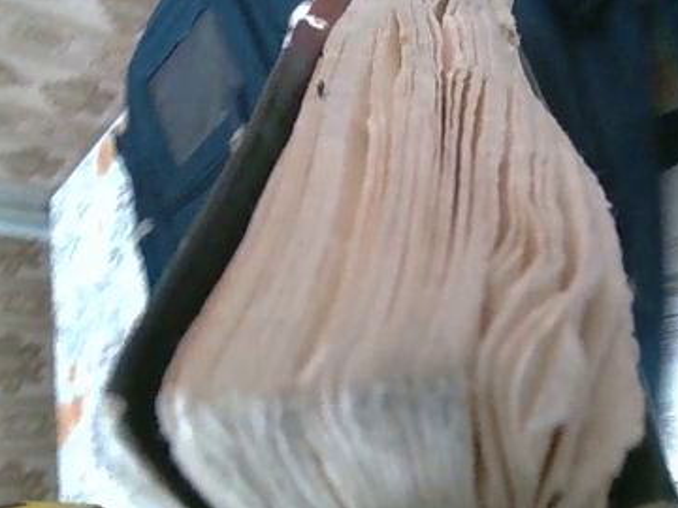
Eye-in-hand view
which of the point at (298, 392) and the point at (83, 307) does the camera see from farther away

point at (83, 307)

What's the distance to the point at (596, 47) from the camera position, in centimeters? Roughly is fine. Number only.

27

I need to know which of the point at (53, 480) and the point at (426, 207) is farther from the camera.

point at (53, 480)

does the point at (582, 505) sit further than 2.1 cm away from the lens
Reply YES or NO.

YES

From the viewpoint of this shot, is the point at (268, 15) under 96 cm away? Reply YES or NO.

YES

Not the pixel distance, the real one: how far is the point at (426, 207) from the point at (596, 47), in centimeters? Roughly is fine. Number only.

24

